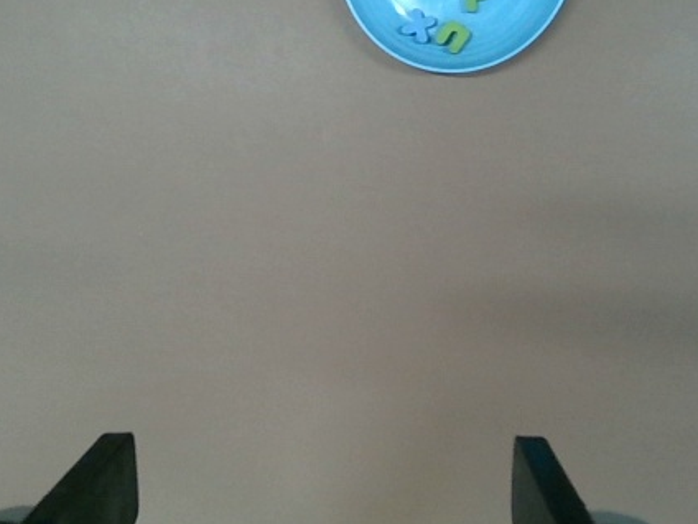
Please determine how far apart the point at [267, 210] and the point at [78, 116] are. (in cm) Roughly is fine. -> About 20 centimeters
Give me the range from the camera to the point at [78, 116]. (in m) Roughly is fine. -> About 0.61 meters
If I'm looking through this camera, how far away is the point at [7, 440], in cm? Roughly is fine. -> About 70 centimeters
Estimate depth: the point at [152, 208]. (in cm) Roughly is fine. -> About 62 centimeters
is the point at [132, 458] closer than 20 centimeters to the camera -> Yes
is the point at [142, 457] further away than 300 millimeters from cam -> Yes
